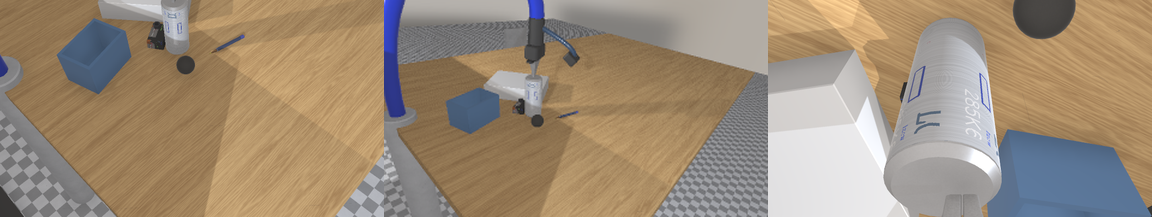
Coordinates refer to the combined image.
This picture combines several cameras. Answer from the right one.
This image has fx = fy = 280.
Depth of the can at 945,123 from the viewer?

0.117 meters.

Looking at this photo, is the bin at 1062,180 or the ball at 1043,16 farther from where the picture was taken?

The bin.

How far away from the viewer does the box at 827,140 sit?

0.224 meters.

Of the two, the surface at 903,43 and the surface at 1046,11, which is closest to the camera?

The surface at 1046,11.

